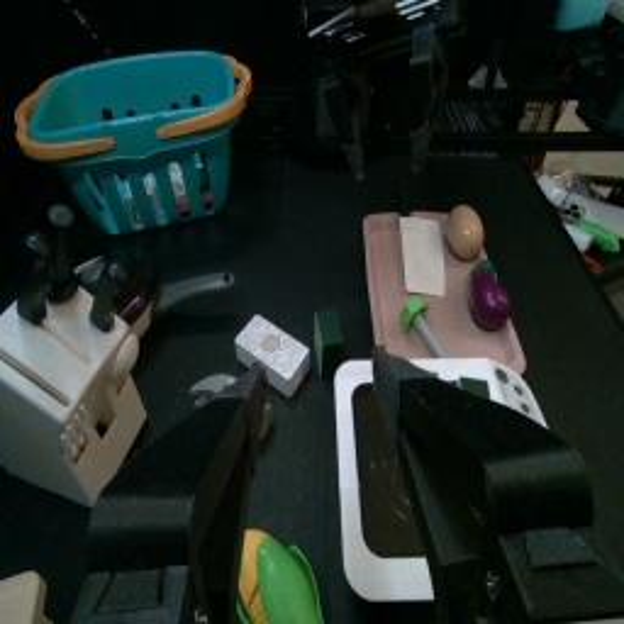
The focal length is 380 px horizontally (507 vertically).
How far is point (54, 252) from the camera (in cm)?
23.3
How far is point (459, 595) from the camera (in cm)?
9.8
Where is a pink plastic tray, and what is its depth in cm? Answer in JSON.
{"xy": [449, 318], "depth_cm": 40.7}
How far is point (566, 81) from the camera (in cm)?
71.9
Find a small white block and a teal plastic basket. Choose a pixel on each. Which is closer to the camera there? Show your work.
Small white block: at (283, 359), depth ≈ 35.6 cm
Teal plastic basket: at (142, 142), depth ≈ 42.9 cm
Compare the depths: 35.6 < 42.9
Closer: small white block
